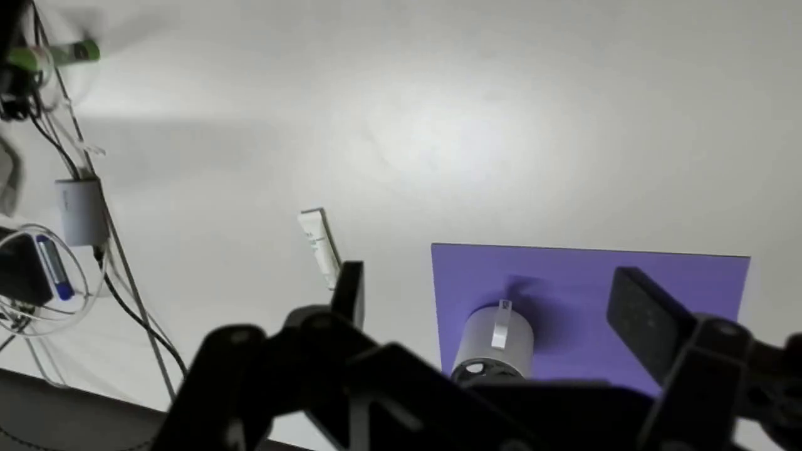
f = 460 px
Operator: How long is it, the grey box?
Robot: 92mm
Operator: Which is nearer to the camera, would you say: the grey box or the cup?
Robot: the cup
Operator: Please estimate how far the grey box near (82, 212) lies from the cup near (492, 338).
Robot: 571mm
